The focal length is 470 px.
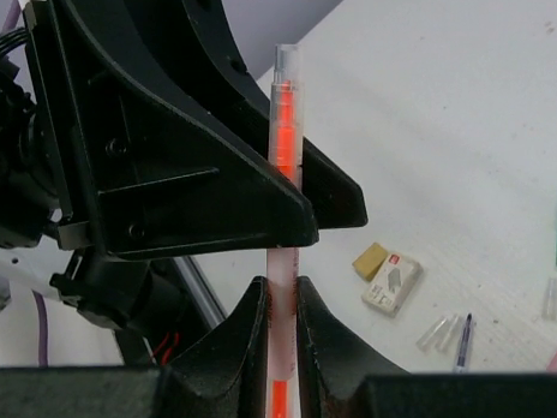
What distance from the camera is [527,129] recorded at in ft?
1.46

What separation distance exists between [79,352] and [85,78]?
1.700ft

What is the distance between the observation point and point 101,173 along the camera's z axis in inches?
6.26

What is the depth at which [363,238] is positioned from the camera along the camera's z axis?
1.551 feet

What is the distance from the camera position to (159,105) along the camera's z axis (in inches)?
5.54

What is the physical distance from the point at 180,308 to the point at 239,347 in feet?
1.46

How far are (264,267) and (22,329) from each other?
39.8 cm

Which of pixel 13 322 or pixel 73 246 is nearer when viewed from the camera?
pixel 73 246

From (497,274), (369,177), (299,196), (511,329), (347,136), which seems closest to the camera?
(299,196)

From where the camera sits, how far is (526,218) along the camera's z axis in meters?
0.40

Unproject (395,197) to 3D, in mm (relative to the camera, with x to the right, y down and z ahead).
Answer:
(119, -11, 479)

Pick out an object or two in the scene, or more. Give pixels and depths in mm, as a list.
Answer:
- white block [396, 284]: 412 mm
- tan block [372, 261]: 440 mm

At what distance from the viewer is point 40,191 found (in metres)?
0.26

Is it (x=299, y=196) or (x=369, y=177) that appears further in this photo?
(x=369, y=177)

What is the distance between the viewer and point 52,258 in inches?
16.69

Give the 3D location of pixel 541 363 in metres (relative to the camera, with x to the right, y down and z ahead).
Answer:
(0.194, 0.114, 0.339)

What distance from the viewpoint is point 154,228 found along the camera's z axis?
0.546ft

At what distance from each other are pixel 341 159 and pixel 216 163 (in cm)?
41.3
